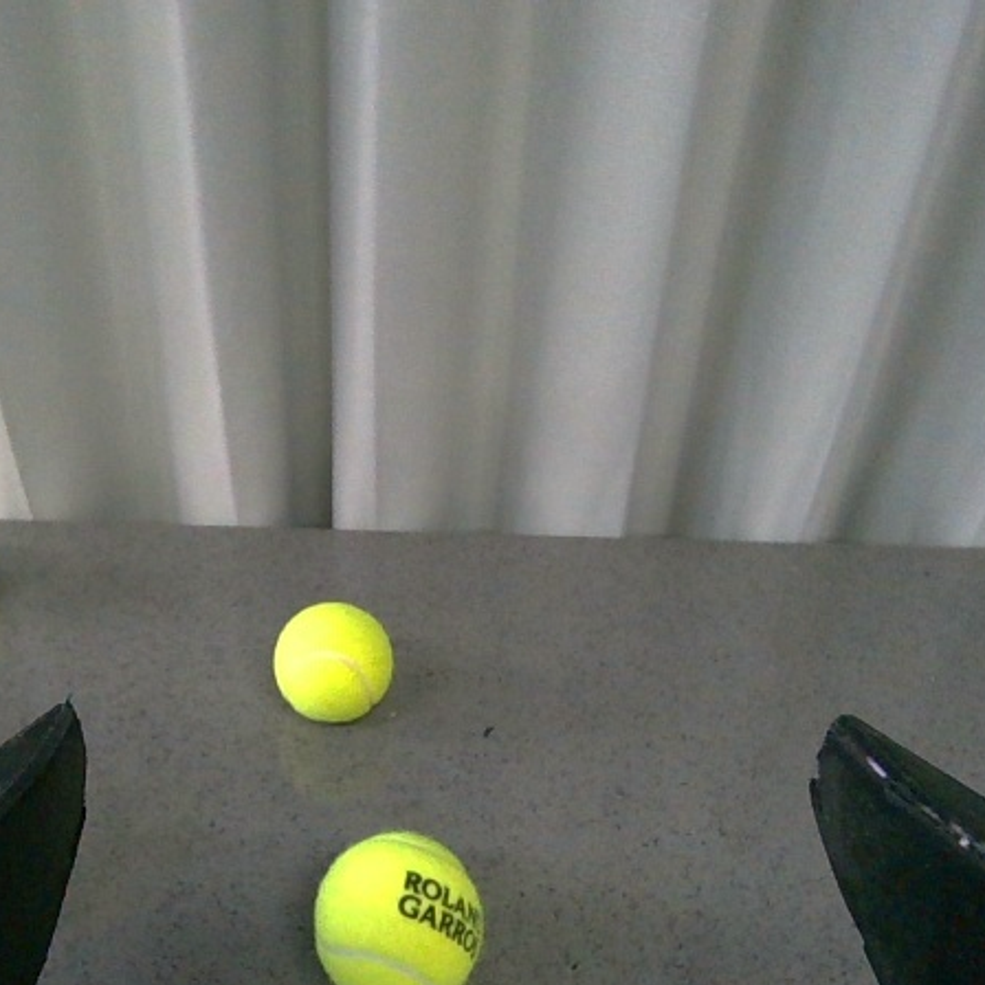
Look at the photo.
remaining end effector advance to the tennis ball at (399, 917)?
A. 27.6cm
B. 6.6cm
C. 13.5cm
C
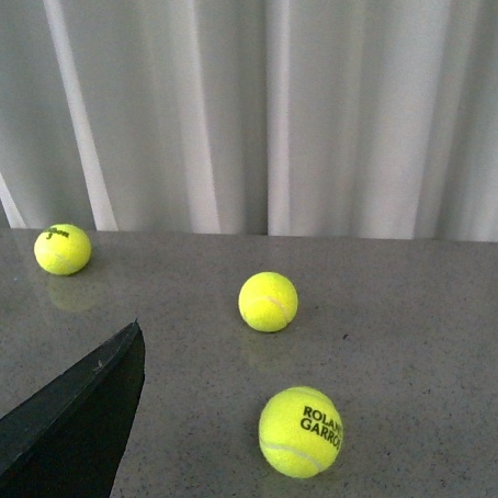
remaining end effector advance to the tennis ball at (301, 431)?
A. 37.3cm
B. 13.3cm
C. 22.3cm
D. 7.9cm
B
